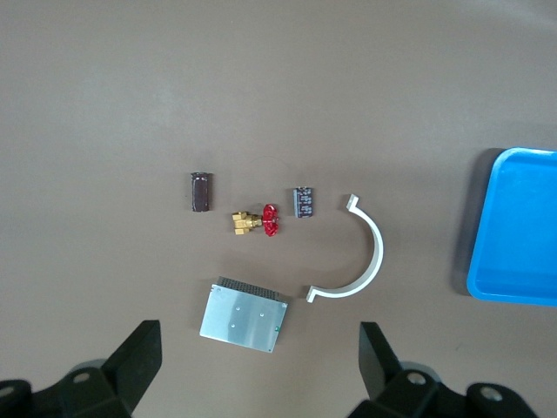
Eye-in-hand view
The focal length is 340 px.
<question>What's the z-distance of the dark cylindrical capacitor near <200, 178> from the camera? I need it in mm. Roughly is fine. Digits only.</question>
<answer>538</answer>
<question>Need depth of the metal box near <244, 313> from the camera. I need it in mm. Roughly is fine. Digits only.</question>
<answer>568</answer>
<question>Measure the width of the metal box near <244, 313> from the image. I need it in mm. Roughly is fine. Digits only.</question>
<answer>129</answer>
<question>How distant is the metal box near <244, 313> from the dark cylindrical capacitor near <200, 178>? I need it in mm. Roughly is fine. Digits only.</question>
<answer>236</answer>
